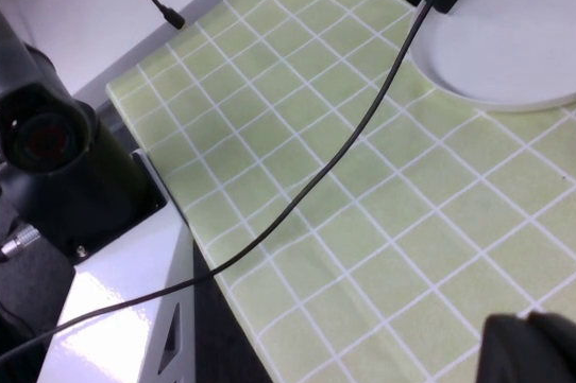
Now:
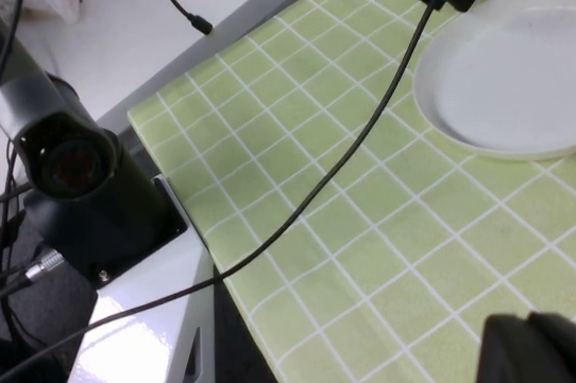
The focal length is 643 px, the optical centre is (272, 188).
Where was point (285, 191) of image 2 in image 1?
[267, 165]
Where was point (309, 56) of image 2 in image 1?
[291, 29]
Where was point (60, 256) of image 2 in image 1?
[36, 231]
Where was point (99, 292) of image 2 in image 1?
[76, 267]
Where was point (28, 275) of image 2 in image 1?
[4, 250]
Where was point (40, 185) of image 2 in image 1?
[12, 158]
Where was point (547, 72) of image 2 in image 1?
[530, 46]
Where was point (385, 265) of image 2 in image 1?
[365, 240]
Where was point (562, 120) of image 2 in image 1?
[544, 94]
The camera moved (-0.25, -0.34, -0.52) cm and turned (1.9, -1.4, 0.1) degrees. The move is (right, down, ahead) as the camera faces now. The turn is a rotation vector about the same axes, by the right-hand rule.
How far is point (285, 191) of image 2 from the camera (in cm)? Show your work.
In image 1: (267, 165)
Lens distortion: small
Without the rotation = (267, 165) rotated by (-1.9, 1.4, -0.1) degrees = (283, 186)
Parallax in y = 186 - 191 = -5 px, too small to triangulate
Estimated depth: about 53.9 cm
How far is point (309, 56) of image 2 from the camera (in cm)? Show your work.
In image 1: (291, 29)
Lens distortion: small
Without the rotation = (291, 29) rotated by (-1.9, 1.4, -0.1) degrees = (306, 51)
Parallax in y = 51 - 56 = -5 px, too small to triangulate
Estimated depth: about 63.2 cm
